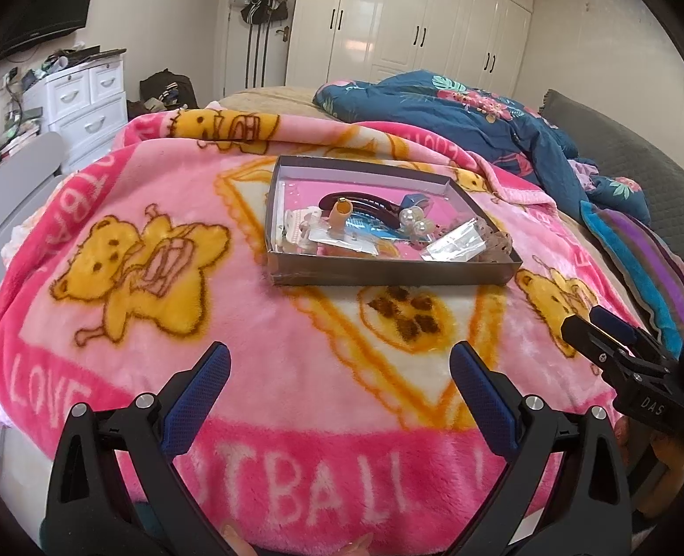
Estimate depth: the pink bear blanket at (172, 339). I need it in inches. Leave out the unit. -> 6.8
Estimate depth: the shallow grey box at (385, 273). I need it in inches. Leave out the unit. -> 10.0
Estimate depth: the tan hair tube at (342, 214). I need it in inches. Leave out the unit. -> 9.5
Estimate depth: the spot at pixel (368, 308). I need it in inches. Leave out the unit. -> 9.7
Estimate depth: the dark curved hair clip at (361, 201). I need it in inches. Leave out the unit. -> 13.1
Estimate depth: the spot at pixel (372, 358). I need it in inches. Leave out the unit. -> 8.1
